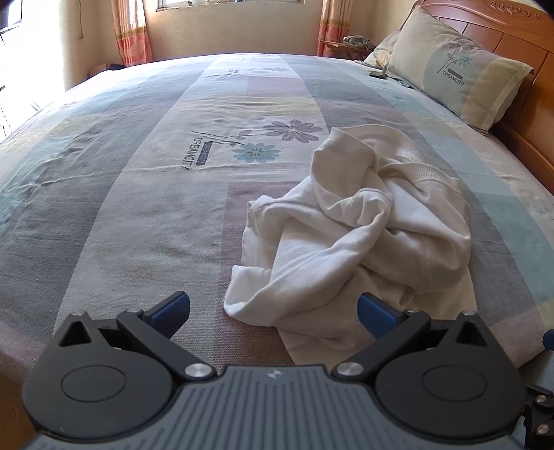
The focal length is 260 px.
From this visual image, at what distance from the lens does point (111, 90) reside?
72.4 cm

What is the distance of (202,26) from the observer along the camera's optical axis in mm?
1766

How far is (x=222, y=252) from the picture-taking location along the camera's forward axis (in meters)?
0.253

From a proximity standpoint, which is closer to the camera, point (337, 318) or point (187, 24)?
point (337, 318)

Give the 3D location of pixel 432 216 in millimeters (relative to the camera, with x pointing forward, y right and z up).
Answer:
(161, 114, 12)

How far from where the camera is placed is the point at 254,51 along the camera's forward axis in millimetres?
1990

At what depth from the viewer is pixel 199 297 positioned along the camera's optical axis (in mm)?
219

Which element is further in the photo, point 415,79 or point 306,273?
point 415,79

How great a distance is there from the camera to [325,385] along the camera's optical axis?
55 mm

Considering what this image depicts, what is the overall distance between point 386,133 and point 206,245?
21.6cm

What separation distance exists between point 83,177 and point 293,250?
377mm

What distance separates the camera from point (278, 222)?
21.4 cm

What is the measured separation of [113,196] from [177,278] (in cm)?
17.5

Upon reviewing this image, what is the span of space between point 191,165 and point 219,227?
13.8 cm

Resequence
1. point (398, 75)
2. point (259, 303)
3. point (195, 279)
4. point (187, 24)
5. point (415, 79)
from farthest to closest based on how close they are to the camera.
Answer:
point (187, 24), point (398, 75), point (415, 79), point (195, 279), point (259, 303)

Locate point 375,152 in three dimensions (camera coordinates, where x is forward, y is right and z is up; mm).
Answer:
(205, 88, 70)

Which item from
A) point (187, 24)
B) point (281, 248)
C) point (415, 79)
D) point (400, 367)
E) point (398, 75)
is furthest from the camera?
point (187, 24)

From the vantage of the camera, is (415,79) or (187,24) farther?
(187,24)

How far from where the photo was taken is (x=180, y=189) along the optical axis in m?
0.317

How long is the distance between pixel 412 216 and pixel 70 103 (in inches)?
46.54

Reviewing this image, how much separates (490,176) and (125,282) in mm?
674

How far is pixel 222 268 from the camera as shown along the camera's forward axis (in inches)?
9.49

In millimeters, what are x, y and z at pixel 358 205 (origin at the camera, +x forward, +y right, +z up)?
(175, 60, 20)
